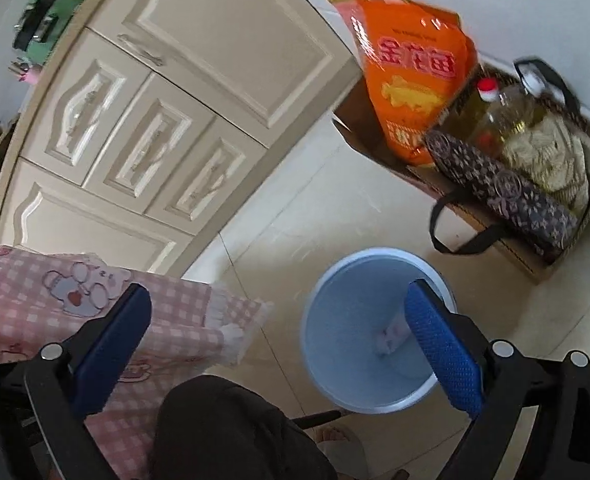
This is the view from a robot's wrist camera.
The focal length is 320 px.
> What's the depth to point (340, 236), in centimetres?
84.2
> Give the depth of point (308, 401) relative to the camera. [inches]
29.6
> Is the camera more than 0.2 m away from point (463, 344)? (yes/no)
No
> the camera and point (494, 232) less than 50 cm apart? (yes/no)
Yes
